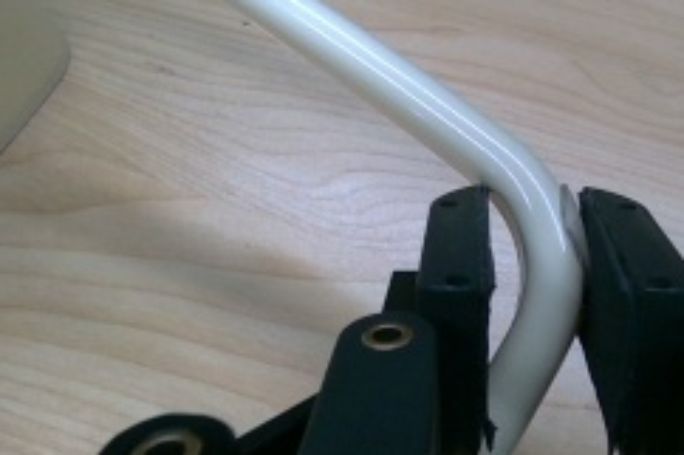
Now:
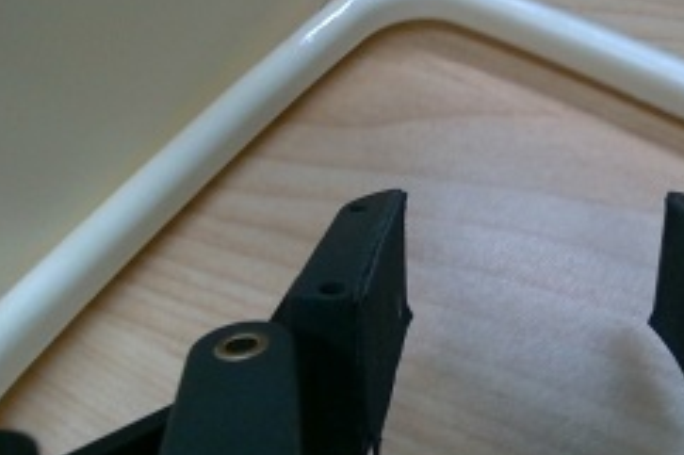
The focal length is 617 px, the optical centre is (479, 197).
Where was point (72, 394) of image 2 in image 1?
out of view
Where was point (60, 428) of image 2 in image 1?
out of view
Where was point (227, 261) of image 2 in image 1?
out of view
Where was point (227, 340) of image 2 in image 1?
on the gripper
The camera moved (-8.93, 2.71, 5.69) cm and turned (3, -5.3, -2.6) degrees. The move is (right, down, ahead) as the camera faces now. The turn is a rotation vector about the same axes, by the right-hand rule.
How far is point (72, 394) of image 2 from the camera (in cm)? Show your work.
Match in image 1: out of view, so can't triangulate
Depth by eye ≈ 12.0 cm
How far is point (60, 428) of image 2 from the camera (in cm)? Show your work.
Match in image 1: out of view, so can't triangulate
Depth by eye ≈ 11.7 cm
